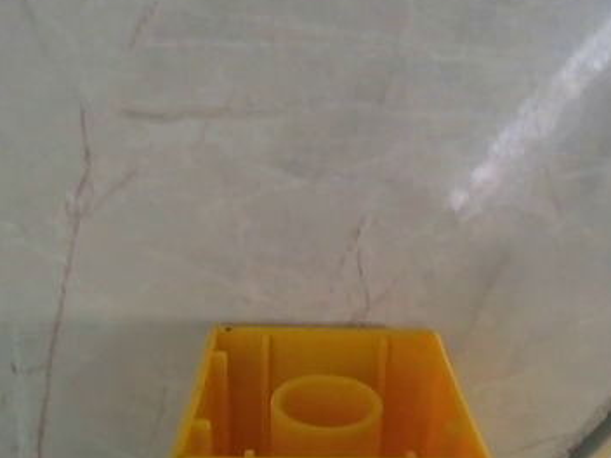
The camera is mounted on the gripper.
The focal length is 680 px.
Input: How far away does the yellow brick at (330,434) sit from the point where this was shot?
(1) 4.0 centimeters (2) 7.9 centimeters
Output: 2
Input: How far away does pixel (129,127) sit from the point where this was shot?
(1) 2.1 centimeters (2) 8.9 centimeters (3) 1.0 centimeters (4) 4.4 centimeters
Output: 2
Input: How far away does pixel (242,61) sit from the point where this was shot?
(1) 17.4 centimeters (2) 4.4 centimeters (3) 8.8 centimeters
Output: 3
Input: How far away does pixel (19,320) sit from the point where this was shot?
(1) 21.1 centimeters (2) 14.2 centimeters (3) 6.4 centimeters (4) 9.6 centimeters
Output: 4
